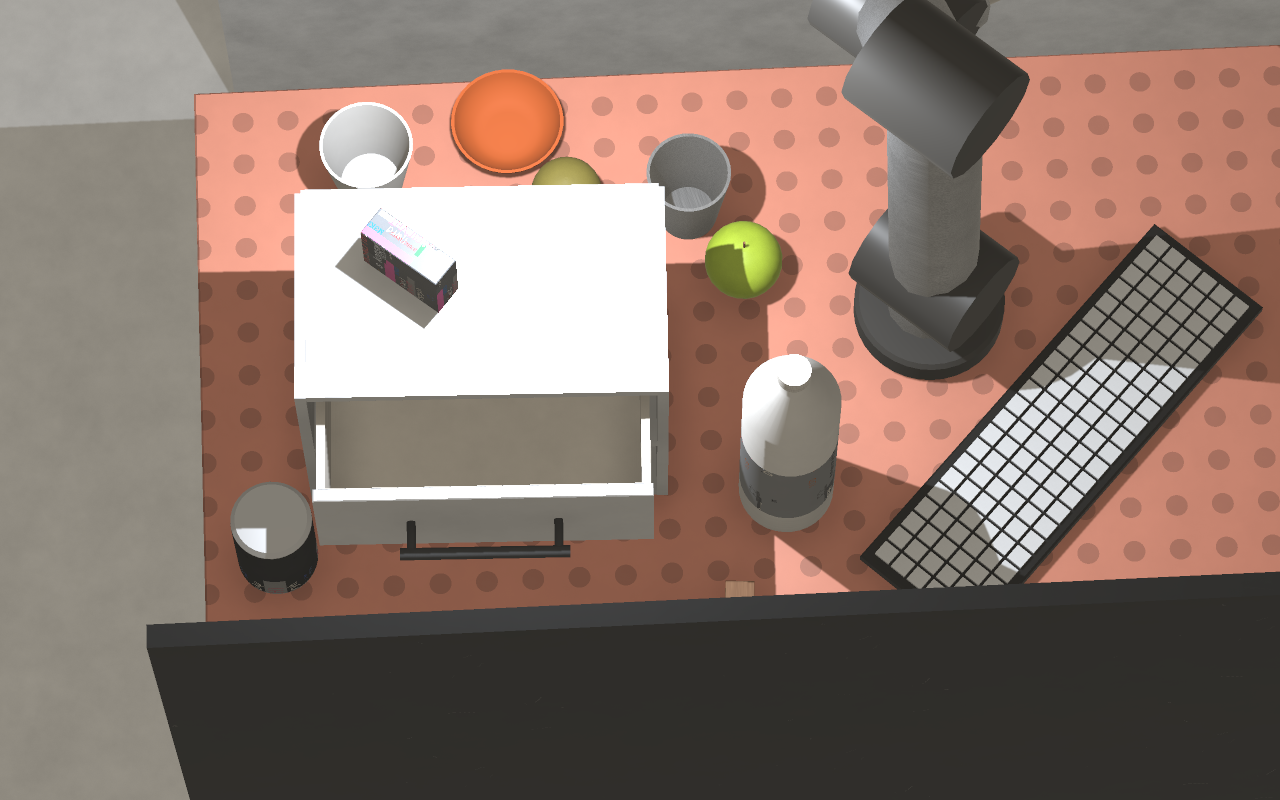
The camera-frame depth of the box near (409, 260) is 4.79 meters.
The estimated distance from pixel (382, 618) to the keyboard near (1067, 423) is 0.89 meters.
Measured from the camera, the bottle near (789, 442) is 4.85 meters away.
